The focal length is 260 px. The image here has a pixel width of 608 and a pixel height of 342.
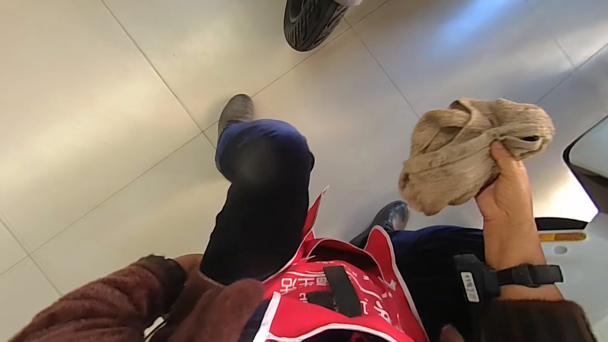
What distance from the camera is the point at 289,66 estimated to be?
83.2 cm

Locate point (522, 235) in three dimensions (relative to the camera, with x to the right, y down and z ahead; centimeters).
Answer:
(29.6, 8.7, 35.1)

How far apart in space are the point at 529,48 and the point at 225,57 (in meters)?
1.029

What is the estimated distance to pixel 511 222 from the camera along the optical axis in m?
0.359

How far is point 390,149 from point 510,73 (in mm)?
512

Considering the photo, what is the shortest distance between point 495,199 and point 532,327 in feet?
0.521

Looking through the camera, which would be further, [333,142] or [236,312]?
[333,142]

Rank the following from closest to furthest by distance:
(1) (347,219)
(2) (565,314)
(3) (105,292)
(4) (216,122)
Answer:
(2) (565,314)
(3) (105,292)
(4) (216,122)
(1) (347,219)

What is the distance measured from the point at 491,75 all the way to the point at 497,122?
0.745m

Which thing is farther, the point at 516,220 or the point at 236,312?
the point at 516,220

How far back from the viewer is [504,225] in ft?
1.193

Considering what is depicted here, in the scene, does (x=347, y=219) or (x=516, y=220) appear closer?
(x=516, y=220)

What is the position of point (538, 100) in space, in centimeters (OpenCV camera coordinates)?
(83.7, -25.2, 92.6)

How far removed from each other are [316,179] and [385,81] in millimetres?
419

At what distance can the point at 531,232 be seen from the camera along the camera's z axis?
348mm

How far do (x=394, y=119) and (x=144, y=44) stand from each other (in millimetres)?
825

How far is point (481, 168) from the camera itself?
37.4cm

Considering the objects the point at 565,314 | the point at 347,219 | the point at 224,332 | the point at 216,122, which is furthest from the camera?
the point at 347,219

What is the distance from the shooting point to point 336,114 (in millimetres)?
951

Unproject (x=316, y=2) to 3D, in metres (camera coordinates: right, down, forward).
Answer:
(0.025, -0.352, 0.542)

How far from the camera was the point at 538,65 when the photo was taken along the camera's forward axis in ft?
2.915

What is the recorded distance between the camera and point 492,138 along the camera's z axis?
370mm

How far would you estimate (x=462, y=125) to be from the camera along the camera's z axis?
15.19 inches
